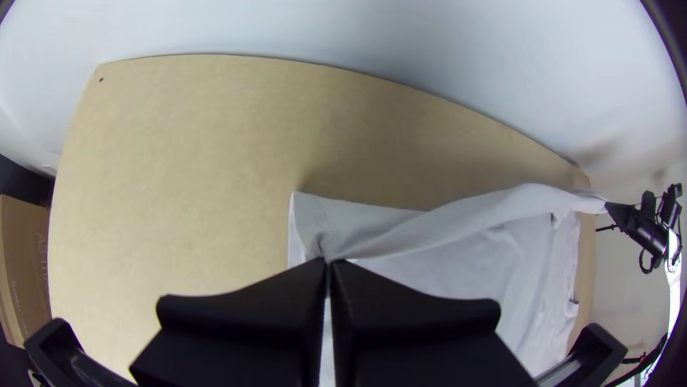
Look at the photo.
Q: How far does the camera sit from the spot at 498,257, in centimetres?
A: About 24.8 cm.
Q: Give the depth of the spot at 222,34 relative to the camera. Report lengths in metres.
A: About 0.199 m.
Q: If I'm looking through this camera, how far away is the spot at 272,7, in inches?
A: About 7.0 in.
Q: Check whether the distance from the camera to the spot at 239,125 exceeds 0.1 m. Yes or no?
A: Yes.
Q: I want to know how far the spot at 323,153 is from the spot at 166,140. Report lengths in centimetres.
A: About 14.7 cm.
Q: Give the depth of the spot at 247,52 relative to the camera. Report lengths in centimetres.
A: About 23.1 cm.
